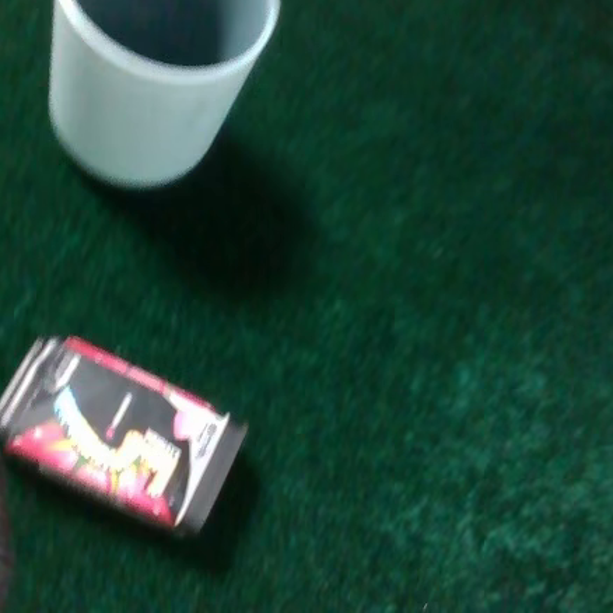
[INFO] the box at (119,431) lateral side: left
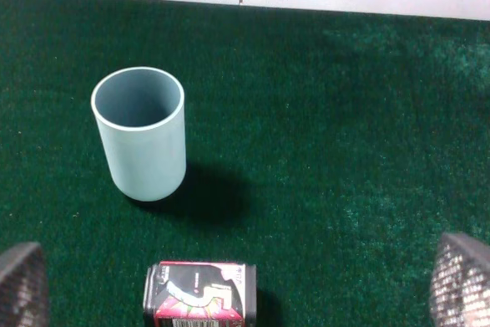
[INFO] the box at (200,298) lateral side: left
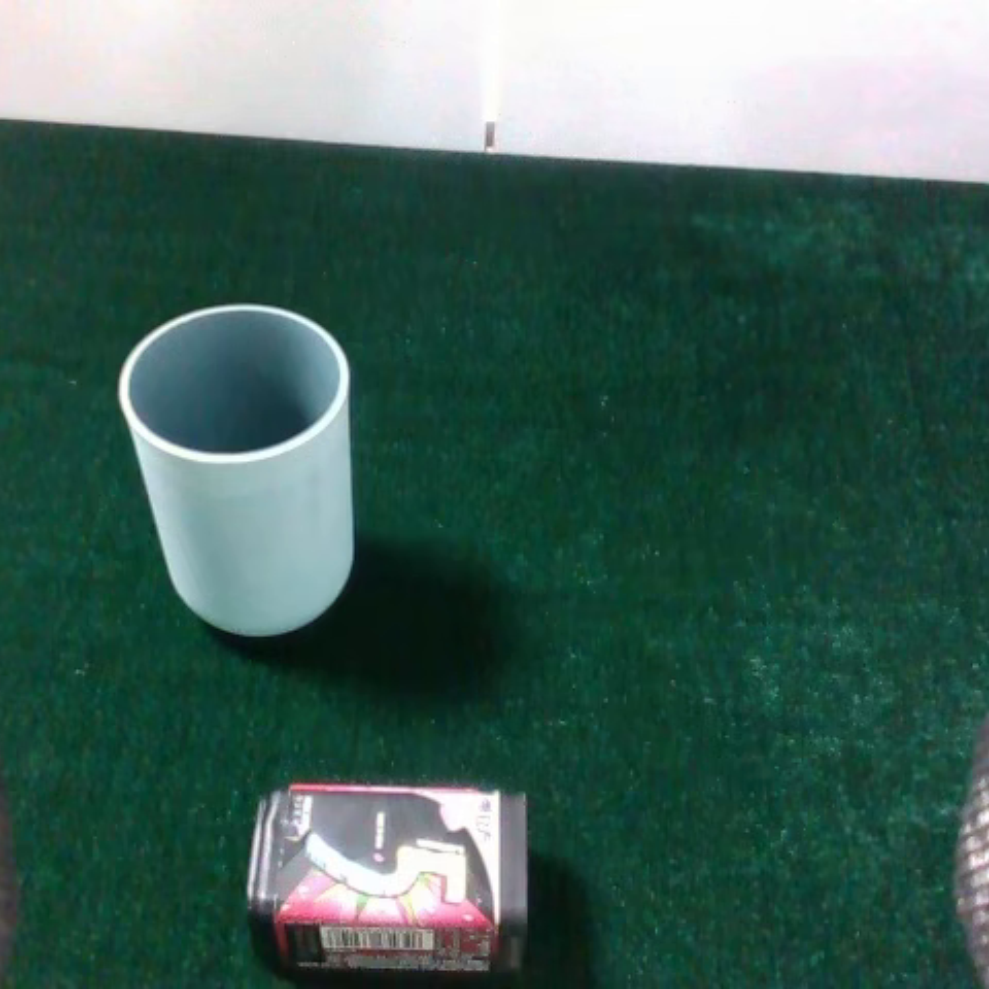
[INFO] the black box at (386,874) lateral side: left
